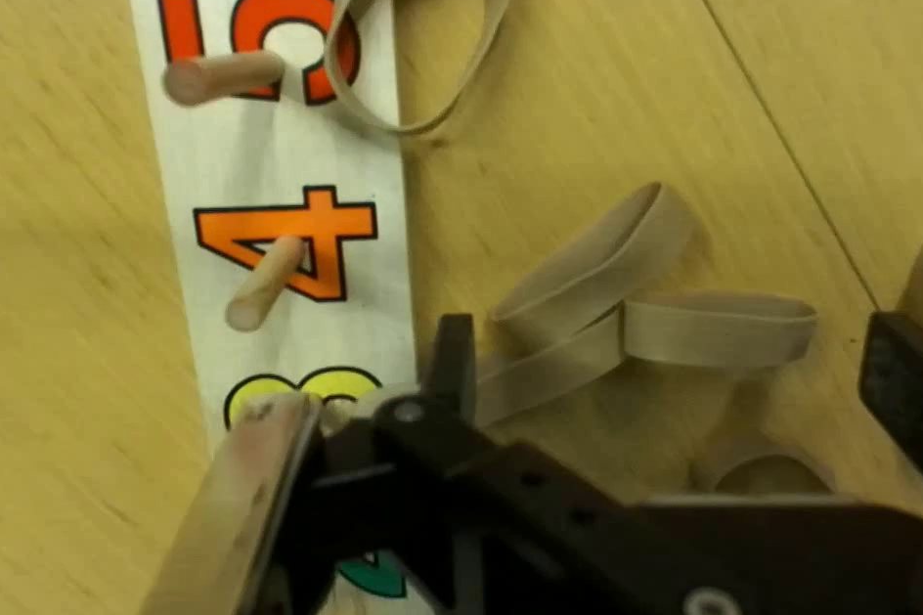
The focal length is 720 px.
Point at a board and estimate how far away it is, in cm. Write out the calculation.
Location: (269, 173)
Edge pixels: (165, 196), (399, 155)
Apparent span = √((399 − 165)² + (196 − 155)²) = 238 px
Physical span ≈ 5.3 cm
Depth = focal length × physical span / apparent span = 720 × 5.3 / 238 = 16.0 cm
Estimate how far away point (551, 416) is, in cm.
20.0
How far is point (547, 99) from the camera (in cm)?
17.3
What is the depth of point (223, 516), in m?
0.09
